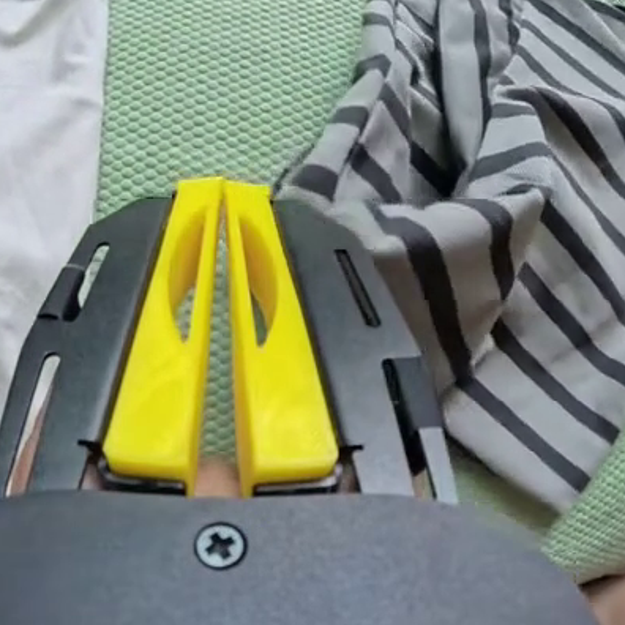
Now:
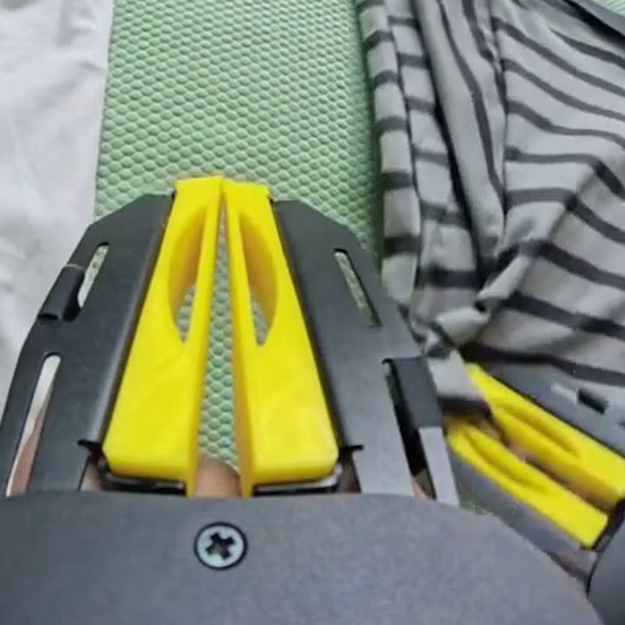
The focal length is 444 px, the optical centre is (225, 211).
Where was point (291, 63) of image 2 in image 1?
[292, 82]
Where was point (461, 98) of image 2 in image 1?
moved
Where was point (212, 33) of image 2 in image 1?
[209, 57]
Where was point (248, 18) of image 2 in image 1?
[246, 37]
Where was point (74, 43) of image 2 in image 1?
[69, 79]
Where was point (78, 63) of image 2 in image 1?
[72, 100]
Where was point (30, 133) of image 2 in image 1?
[28, 173]
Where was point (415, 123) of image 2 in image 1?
moved
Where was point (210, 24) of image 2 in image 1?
[207, 47]
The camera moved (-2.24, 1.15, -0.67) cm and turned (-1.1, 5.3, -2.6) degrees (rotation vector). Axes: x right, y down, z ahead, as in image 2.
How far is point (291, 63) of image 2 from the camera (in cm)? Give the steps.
Match in image 1: (292, 82)
Lens distortion: small
With the camera's turn undone = (292, 82) rotated by (1.1, -5.3, 2.6) degrees = (257, 76)
Disparity in x = 257 − 291 = -34 px
Pixels from centre = 257 − 225 = 32 px
Depth = (focal length × move right − pixels from centre × move ahead) ÷ disparity = (444 × (-2.24) − 32 × (-0.67)) ÷ (-34) = (-994.56 − (-21.44)) ÷ (-34) = -973.12 ÷ (-34) = 28.6 cm
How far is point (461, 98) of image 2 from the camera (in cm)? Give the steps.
Match in image 1: it moved, so can't triangulate
Estimated depth ≈ 26.2 cm
